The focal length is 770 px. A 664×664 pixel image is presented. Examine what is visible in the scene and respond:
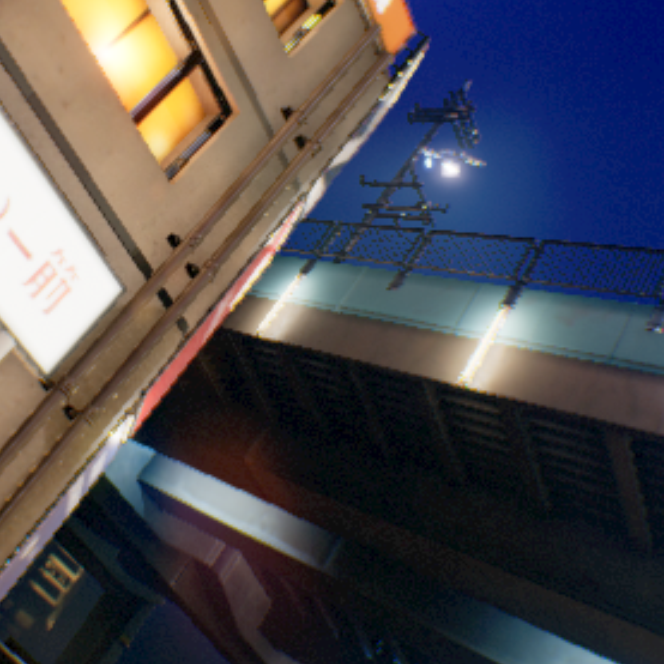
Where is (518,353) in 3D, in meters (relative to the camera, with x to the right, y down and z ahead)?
(3.20, 0.28, 15.15)

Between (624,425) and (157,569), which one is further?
(157,569)

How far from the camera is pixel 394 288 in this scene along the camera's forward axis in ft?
57.0

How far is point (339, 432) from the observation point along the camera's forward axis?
19.8m

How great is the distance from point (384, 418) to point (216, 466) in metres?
6.10

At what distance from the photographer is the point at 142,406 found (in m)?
11.5

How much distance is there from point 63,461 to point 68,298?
2.10 meters

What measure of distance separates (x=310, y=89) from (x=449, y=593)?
1519cm

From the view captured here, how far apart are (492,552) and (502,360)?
4.01 meters

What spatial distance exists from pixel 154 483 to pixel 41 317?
2103 cm

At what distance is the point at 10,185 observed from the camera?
7.72 metres

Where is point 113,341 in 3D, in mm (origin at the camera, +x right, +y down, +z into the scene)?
(-2669, 121, 9107)

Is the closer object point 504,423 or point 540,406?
point 540,406

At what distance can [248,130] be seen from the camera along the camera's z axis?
10840 mm

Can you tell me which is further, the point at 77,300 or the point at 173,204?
the point at 173,204

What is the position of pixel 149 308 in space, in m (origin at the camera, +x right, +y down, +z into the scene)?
(-2.43, -0.32, 9.94)

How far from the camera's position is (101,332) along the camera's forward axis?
9089mm

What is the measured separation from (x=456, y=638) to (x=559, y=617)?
5.46 meters

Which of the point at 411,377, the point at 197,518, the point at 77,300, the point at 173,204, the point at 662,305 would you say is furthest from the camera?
the point at 197,518

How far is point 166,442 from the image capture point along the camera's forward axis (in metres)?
23.2

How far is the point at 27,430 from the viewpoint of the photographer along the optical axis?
8347 millimetres

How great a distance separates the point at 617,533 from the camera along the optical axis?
1619cm

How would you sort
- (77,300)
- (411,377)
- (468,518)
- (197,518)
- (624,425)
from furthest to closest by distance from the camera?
1. (197,518)
2. (468,518)
3. (411,377)
4. (624,425)
5. (77,300)
